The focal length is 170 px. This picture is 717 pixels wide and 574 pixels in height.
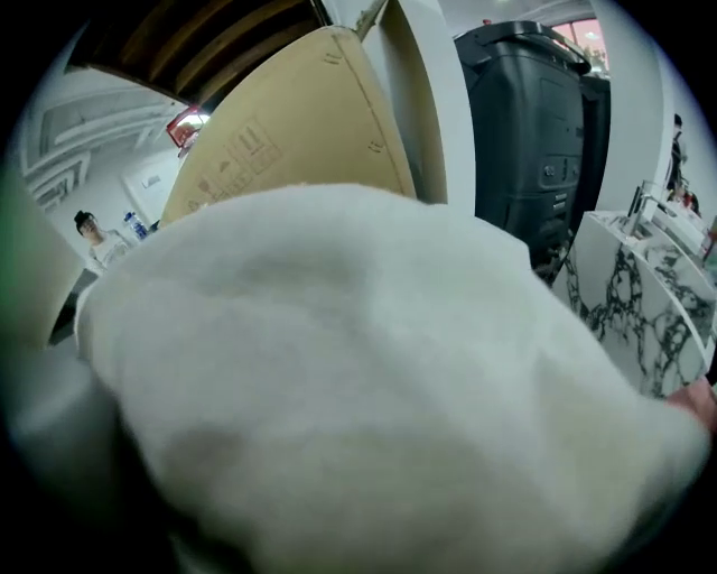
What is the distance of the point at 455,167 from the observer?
36.3cm

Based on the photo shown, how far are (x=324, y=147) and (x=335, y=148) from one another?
0.048ft

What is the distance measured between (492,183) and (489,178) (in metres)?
0.021

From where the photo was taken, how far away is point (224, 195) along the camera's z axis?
0.698 feet

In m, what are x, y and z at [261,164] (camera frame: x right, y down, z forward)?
(-0.140, -0.178, 0.183)

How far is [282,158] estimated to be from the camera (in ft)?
0.598

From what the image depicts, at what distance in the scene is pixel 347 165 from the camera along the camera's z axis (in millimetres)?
199

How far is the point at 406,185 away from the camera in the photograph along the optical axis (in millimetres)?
234

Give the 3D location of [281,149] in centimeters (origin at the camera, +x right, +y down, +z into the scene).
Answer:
(-10.5, -18.7, 17.2)

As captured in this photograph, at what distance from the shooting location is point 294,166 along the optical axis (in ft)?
0.634

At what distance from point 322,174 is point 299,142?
52 millimetres

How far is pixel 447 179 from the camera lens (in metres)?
0.391

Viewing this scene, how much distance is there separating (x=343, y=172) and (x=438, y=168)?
0.362 meters

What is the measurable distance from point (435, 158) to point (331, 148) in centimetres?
38.8

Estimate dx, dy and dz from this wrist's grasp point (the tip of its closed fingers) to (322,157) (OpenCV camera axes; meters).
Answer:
(-0.046, -0.231, 0.081)

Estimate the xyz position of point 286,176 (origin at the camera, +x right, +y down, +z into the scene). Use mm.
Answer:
(-108, -165, 204)

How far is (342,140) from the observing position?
172 mm

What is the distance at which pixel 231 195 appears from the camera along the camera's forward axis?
8.47 inches

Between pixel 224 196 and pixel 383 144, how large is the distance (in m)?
0.262
